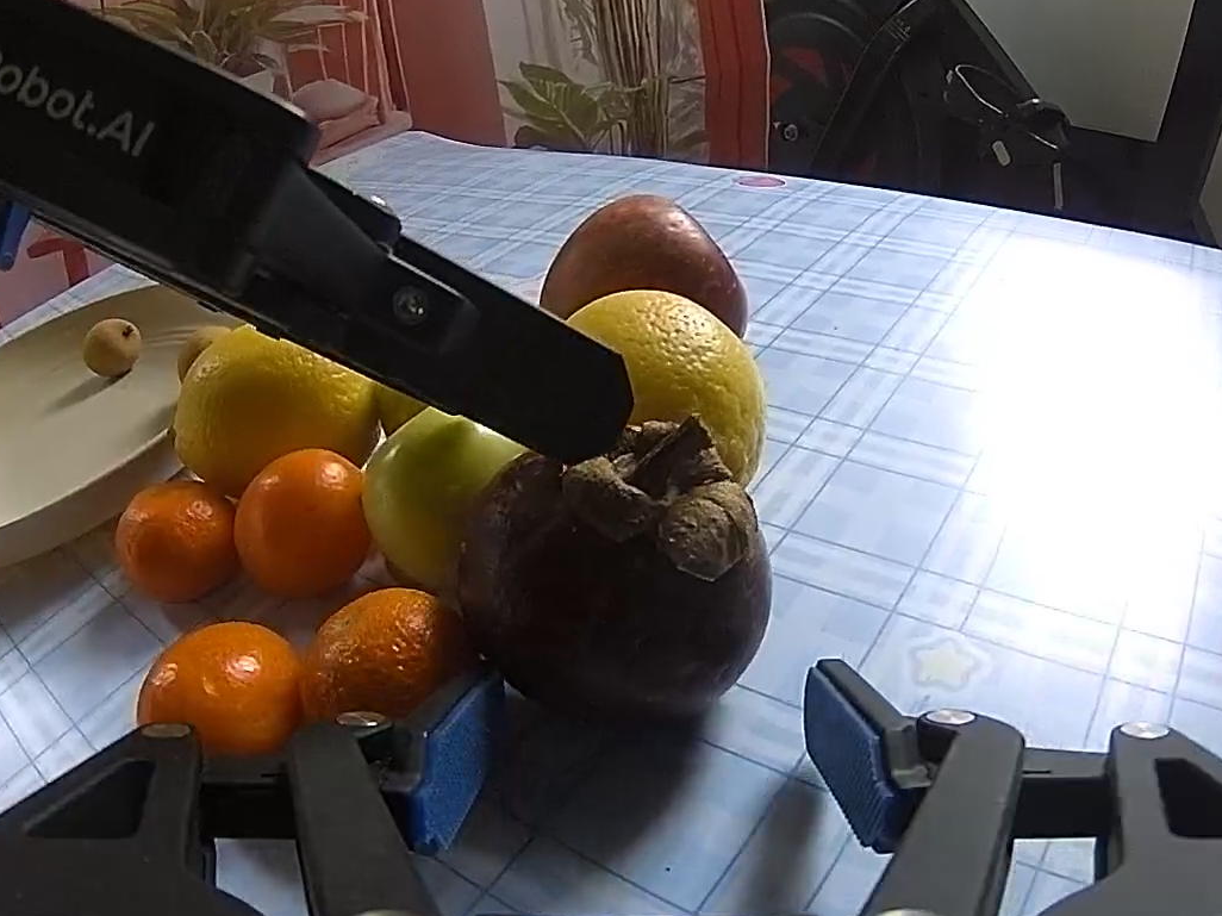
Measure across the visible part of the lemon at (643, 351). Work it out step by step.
Actual size ≈ 5.5 cm
Endpoints: (574, 313), (764, 418)
Size in the image = √((764 - 574)² + (418 - 313)²) = 217 px
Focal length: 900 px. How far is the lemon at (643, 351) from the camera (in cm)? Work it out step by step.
Depth = focal length · actual size / size in the image = 900 · 5.5 / 217 = 22.8 cm
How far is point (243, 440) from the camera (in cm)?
23.6
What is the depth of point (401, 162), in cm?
61.6
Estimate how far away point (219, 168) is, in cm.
8.0
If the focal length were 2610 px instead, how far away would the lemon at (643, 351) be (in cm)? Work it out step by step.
Depth = focal length · actual size / size in the image = 2610 · 5.5 / 217 = 66.2 cm
